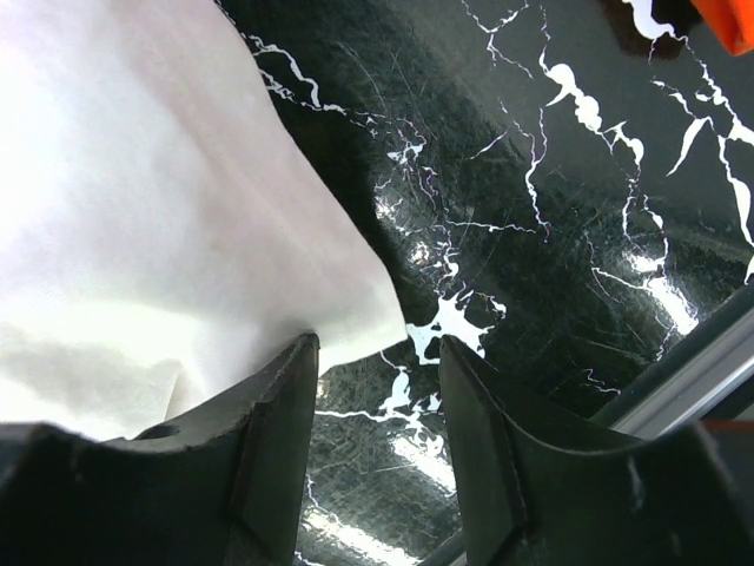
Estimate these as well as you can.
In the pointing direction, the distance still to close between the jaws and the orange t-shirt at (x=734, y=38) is 7.3 cm.
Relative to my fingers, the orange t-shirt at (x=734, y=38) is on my right.
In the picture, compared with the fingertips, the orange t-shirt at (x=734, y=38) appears higher.
